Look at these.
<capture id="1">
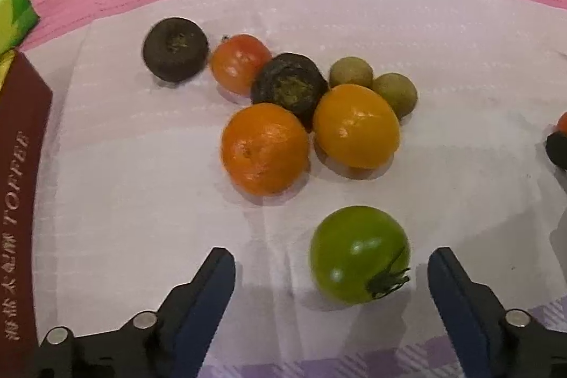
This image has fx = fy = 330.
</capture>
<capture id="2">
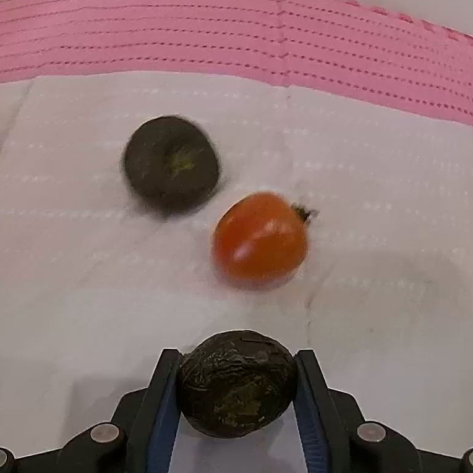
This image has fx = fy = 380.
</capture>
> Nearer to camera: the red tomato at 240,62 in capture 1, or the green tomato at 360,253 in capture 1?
The green tomato.
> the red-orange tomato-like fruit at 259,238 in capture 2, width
3.4 cm.
